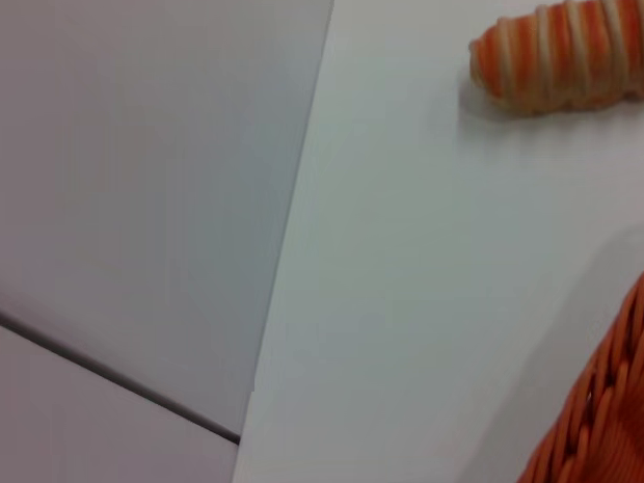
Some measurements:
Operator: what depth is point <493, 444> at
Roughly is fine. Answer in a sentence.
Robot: Point <493, 444> has a depth from the camera of 28 cm.
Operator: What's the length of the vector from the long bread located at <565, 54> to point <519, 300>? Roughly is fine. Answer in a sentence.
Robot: The real-world distance between the long bread located at <565, 54> and point <519, 300> is approximately 12 cm.
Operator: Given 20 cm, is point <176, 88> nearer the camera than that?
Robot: No
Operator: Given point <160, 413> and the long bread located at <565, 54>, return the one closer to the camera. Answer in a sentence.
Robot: Point <160, 413> and the long bread located at <565, 54> differ in depth, and the closer of them is point <160, 413>.
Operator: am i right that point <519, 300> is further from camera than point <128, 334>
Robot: Yes
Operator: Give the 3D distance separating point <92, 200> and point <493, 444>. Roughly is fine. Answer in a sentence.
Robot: The direct distance between point <92, 200> and point <493, 444> works out to 20 cm.
